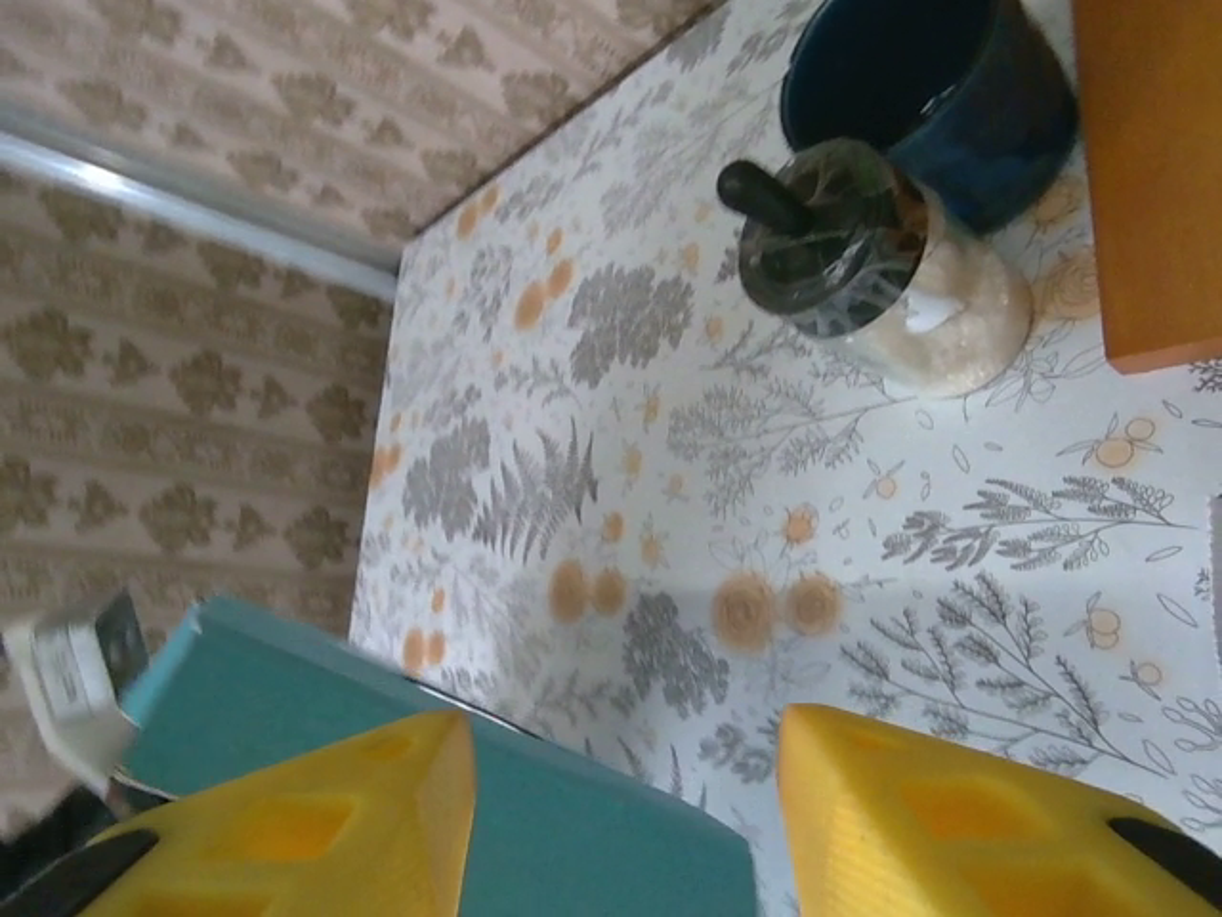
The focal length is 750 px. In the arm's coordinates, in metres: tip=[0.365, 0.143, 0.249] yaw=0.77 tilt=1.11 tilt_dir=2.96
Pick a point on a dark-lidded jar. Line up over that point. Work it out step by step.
Dark-lidded jar: pixel (860, 251)
Spot straight below the gripper: (1178, 737)
Offset right in the picture ≈ -0.019 m
Offset up in the picture ≈ 0.144 m
Picture right, in the arm's axes = (cos(yaw), sin(yaw)) = (cos(0.77), sin(0.77)) = (0.718, 0.696)
Picture up, in the arm's axes = (-sin(yaw), cos(yaw)) = (-0.696, 0.718)
Move = offset right · picture right + offset up · picture up = -0.019 · (0.718, 0.696) + 0.144 · (-0.696, 0.718) = (-0.114, 0.090) m
Target = tip + move = (0.365, 0.143) + (-0.114, 0.090) = (0.251, 0.233) m
Length of the move = √((-0.114)² + 0.090²) = 0.145 m
Lined up already (within 0.02 m)? 0.145 ≥ 0.02, so no
